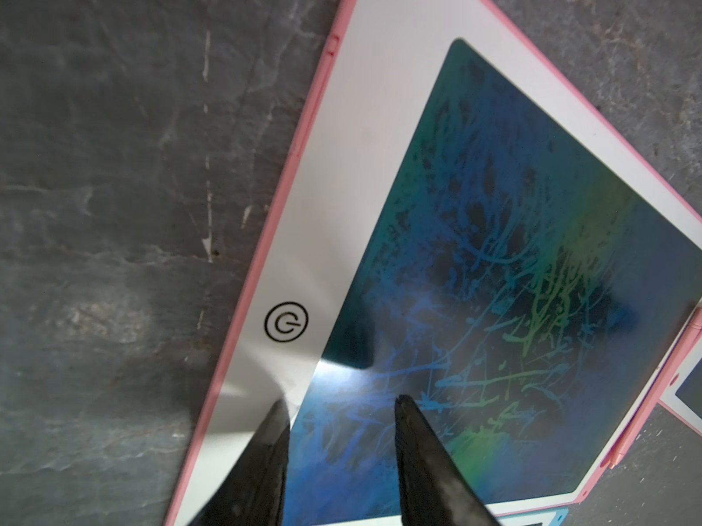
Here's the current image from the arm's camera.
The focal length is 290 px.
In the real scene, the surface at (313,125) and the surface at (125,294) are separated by 6 cm, point to point.
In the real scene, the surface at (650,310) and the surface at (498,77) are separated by 17 cm, point to point.
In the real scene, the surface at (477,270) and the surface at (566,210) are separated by 4 cm, point to point.
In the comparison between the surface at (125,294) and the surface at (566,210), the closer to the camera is the surface at (125,294).
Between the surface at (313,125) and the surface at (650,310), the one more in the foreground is the surface at (313,125).
